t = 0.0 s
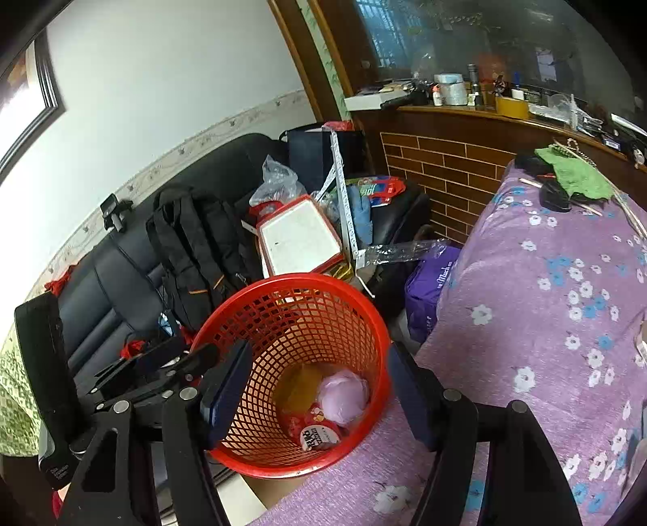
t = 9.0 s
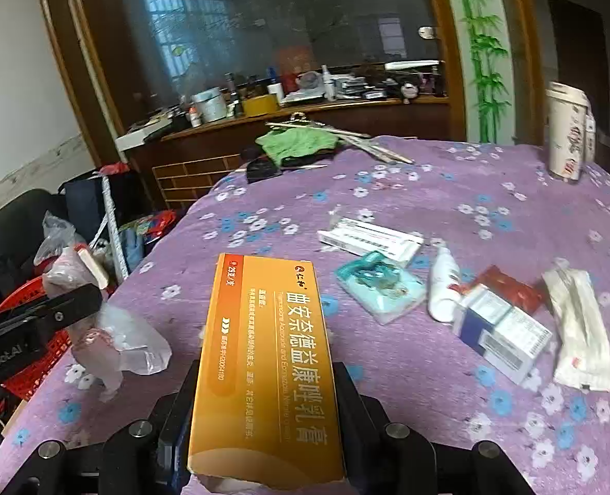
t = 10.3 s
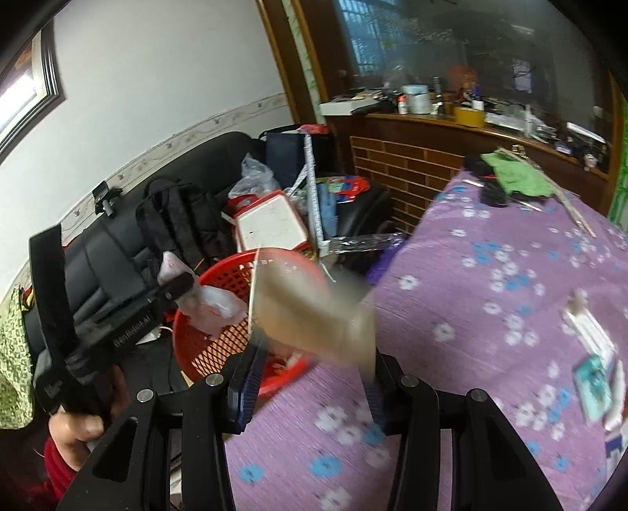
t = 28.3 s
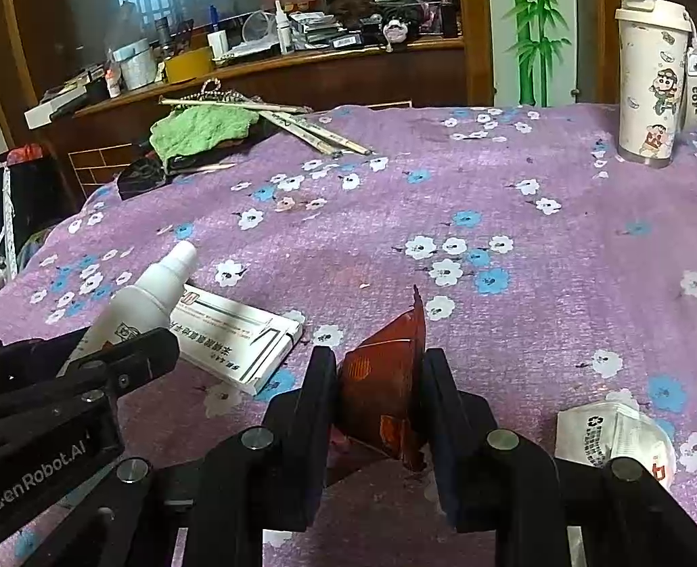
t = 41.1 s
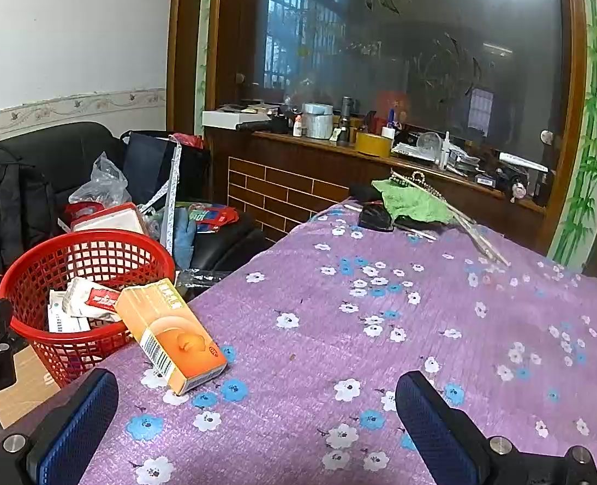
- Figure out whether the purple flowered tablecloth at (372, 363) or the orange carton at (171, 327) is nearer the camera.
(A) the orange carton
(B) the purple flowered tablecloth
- (A)
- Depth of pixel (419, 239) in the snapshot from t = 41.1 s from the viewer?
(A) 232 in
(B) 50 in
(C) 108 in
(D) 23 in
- (D)
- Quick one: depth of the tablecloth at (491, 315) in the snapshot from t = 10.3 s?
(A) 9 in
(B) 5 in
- (A)
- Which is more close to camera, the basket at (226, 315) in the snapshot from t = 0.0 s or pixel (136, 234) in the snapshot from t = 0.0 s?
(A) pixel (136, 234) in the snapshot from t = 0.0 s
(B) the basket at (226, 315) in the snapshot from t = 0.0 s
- (B)
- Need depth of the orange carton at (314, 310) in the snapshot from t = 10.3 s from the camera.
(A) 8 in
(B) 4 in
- (B)
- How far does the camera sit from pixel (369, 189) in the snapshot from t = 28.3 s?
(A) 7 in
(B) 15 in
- (B)
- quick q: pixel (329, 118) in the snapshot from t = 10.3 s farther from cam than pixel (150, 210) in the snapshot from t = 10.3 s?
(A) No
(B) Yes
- (B)
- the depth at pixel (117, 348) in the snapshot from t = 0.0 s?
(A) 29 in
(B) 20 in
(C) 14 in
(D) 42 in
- (A)
